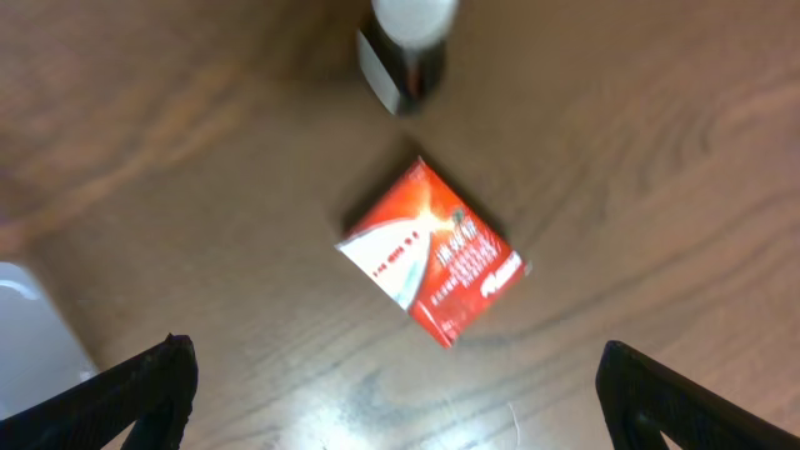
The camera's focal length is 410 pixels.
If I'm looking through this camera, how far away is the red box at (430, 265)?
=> Depth: 227 millimeters.
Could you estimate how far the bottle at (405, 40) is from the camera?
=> 159 millimeters or so.
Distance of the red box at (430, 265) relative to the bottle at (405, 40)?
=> Somewhere around 118 millimeters.
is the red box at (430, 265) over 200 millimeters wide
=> No
